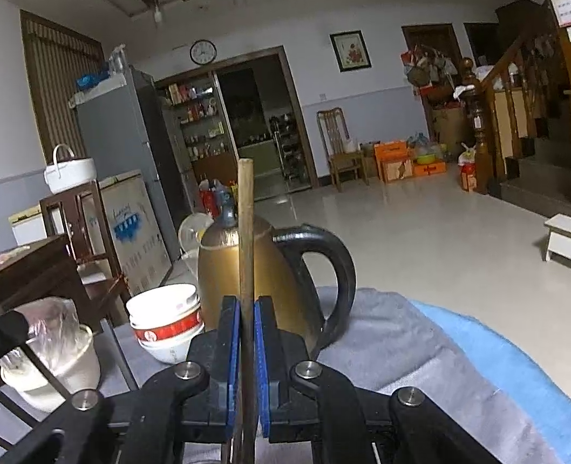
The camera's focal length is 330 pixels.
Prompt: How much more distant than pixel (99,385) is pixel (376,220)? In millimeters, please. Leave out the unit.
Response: 2339

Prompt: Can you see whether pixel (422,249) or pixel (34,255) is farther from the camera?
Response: pixel (422,249)

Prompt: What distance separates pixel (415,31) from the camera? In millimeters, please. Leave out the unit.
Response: 4078

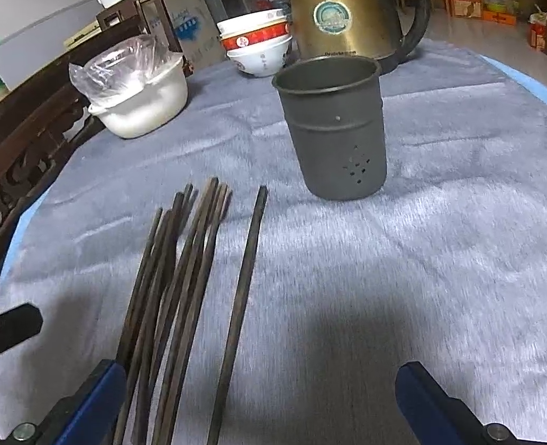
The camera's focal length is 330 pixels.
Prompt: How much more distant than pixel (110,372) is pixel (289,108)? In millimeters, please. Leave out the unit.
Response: 138

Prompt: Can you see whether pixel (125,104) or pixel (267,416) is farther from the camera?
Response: pixel (125,104)

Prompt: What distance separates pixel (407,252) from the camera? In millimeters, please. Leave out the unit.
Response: 215

